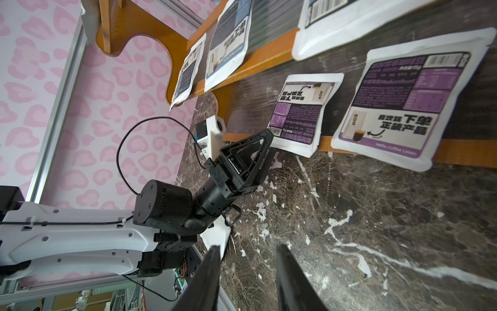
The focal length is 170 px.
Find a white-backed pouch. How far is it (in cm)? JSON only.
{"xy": [308, 91], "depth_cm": 26.7}
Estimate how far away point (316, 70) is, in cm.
30.5
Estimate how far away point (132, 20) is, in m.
0.340
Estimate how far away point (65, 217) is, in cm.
22.9
